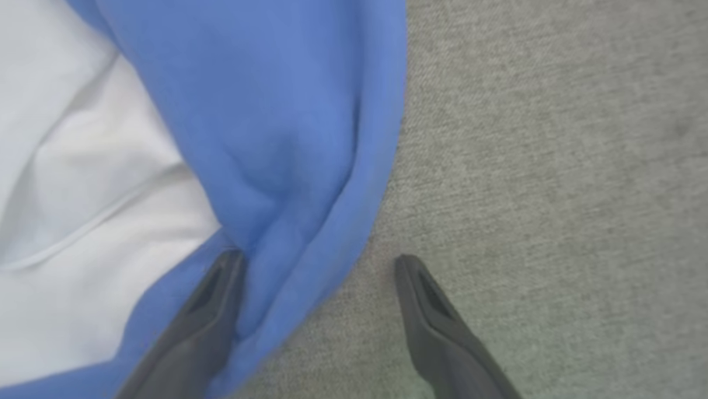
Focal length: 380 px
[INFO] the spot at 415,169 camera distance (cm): 11.1
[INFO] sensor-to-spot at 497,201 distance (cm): 11.1
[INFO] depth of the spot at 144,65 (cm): 9.9
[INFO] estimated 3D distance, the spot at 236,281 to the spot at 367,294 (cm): 3.7
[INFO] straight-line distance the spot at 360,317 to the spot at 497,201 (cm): 4.9
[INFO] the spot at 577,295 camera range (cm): 11.0
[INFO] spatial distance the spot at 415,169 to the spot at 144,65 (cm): 7.9
